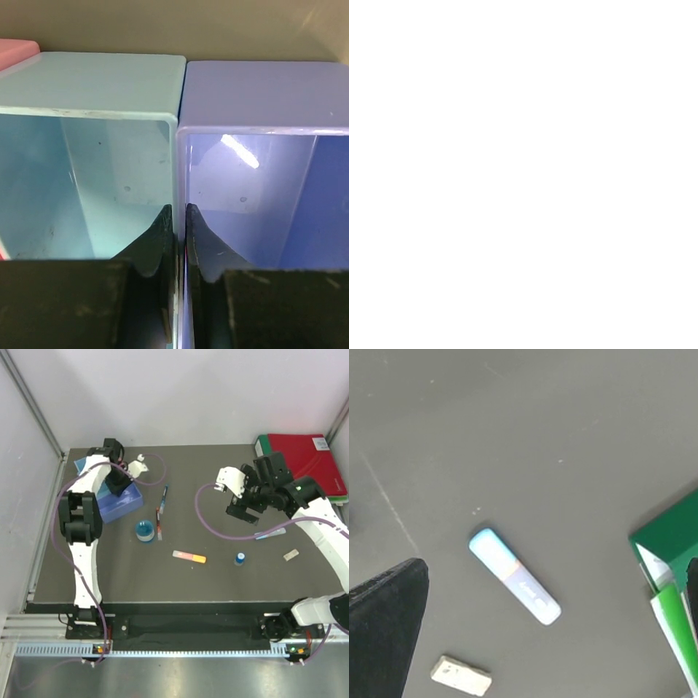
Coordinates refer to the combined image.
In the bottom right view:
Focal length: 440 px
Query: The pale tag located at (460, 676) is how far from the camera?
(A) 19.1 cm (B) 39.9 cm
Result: (B) 39.9 cm
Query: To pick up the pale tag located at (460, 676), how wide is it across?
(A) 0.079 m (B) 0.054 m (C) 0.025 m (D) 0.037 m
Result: (C) 0.025 m
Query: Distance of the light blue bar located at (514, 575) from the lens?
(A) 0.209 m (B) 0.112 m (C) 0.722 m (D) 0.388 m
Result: (D) 0.388 m
